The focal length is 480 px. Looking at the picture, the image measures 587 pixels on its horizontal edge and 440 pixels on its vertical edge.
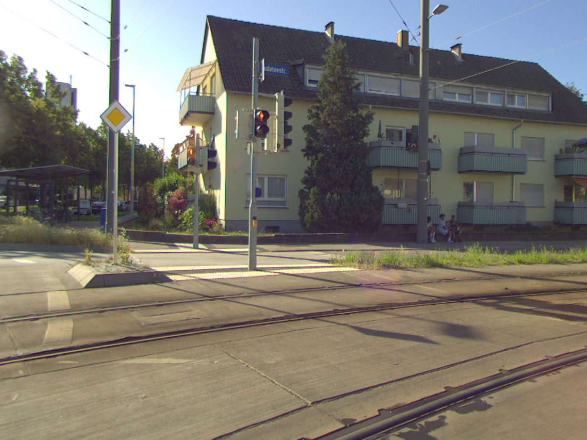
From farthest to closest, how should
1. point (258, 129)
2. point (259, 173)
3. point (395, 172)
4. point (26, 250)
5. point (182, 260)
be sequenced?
point (395, 172)
point (259, 173)
point (26, 250)
point (182, 260)
point (258, 129)

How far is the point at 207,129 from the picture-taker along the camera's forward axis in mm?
27348

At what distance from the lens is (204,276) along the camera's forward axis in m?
8.22

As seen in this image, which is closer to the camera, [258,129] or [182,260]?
[258,129]

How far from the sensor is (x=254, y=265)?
974 centimetres

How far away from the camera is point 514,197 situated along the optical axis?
94.7 ft

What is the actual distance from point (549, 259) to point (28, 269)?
37.7 feet

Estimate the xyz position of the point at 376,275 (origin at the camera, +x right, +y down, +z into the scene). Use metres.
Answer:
(1.51, 0.97, 8.80)

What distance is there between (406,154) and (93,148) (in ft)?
213

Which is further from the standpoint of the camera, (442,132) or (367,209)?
(442,132)

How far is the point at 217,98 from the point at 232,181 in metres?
4.30

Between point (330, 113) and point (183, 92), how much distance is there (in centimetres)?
891

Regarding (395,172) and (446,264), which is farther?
(395,172)

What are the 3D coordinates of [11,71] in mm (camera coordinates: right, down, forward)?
(-20946, -10641, 35107)

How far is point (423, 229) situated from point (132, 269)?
14146 millimetres

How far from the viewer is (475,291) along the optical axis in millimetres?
7673

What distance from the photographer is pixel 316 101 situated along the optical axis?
2005cm

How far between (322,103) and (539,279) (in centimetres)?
1331

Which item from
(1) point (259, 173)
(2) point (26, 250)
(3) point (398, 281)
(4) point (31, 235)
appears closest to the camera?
(3) point (398, 281)

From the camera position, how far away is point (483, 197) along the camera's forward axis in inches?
1108

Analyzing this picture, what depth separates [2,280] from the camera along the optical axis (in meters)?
7.20

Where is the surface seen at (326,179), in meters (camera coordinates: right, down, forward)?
(1.36, -1.63, 19.71)

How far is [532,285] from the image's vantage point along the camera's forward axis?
8.26m
